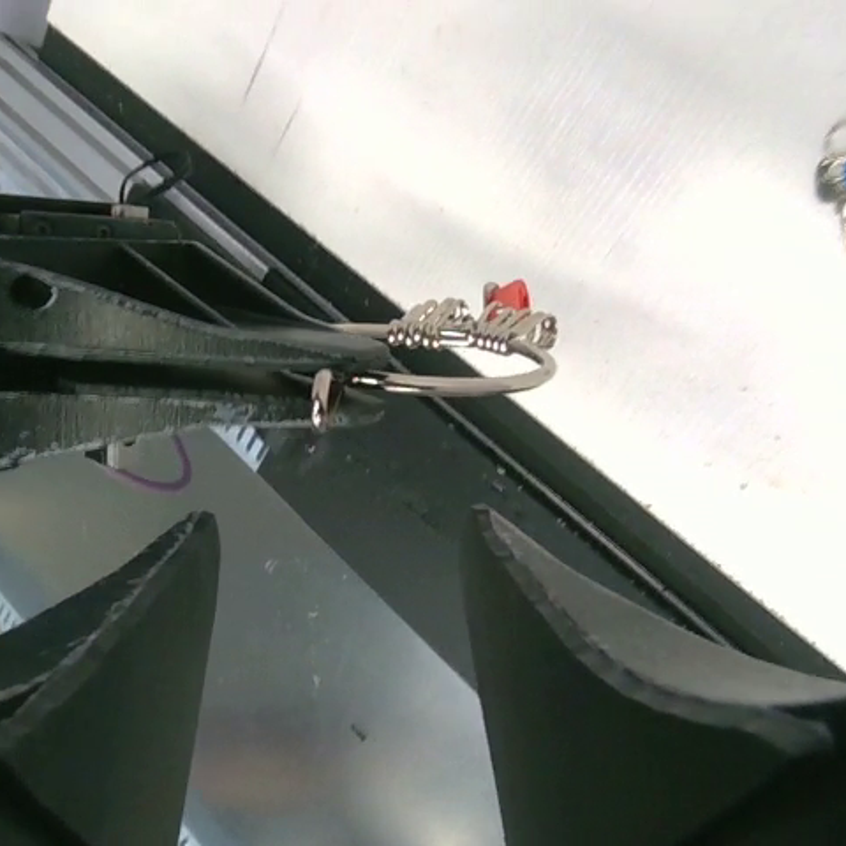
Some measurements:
Q: If the gripper moved left, as seen from its wrist camera, would that carry it toward the black strip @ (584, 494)?
A: No
Q: Turn this photo upside down. Is the black strip then to the right or left of the gripper?
A: Left
